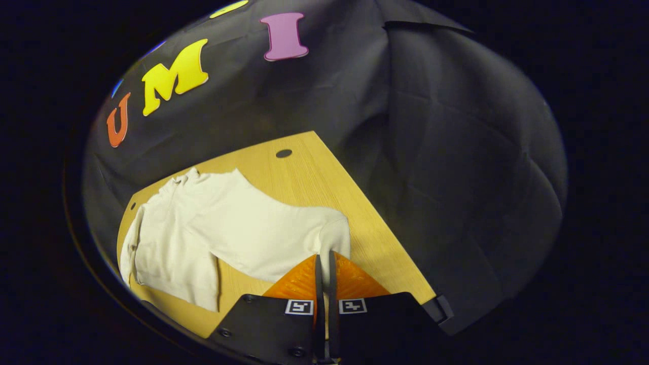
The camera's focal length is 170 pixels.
the spot at pixel <300, 172> z distance from camera	40.3 centimetres
the spot at pixel <347, 178> camera depth	36.4 centimetres
the spot at pixel <296, 189> depth	34.9 centimetres
larger camera distance the spot at pixel <353, 112> or the spot at pixel <368, 144>	the spot at pixel <368, 144>
